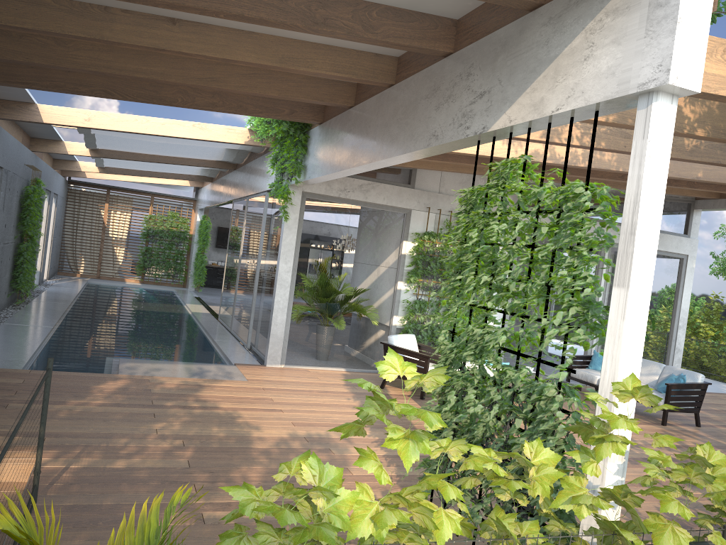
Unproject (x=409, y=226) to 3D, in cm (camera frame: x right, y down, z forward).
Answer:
(74, -73, 1002)

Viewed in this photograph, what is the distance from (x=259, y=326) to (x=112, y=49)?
17.9 ft

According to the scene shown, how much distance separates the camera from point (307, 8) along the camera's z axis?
4397mm

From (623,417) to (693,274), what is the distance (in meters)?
11.1

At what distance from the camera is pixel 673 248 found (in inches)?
471

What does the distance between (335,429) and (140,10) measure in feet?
14.3

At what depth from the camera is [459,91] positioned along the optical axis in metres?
4.61

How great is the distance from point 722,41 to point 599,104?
6.08 ft

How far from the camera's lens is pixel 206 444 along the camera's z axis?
17.9ft

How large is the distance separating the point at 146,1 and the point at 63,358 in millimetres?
5910

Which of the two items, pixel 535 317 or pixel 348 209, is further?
pixel 348 209

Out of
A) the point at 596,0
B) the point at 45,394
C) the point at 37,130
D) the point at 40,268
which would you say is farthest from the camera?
the point at 40,268

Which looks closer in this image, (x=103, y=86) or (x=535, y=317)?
(x=535, y=317)

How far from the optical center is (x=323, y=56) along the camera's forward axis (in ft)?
18.4

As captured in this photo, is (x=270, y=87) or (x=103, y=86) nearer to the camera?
(x=270, y=87)

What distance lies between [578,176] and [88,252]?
55.1 ft

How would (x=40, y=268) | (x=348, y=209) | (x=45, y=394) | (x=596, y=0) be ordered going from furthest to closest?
1. (x=40, y=268)
2. (x=348, y=209)
3. (x=45, y=394)
4. (x=596, y=0)

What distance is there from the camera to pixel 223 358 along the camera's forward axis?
9.99m

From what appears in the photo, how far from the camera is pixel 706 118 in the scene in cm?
587

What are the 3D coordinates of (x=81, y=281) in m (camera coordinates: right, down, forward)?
(-8.57, 0.27, 19.17)

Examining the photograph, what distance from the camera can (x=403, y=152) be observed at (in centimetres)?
543

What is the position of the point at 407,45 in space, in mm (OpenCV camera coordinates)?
(330, -1694, 4688)

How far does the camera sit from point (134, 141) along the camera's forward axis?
478 inches
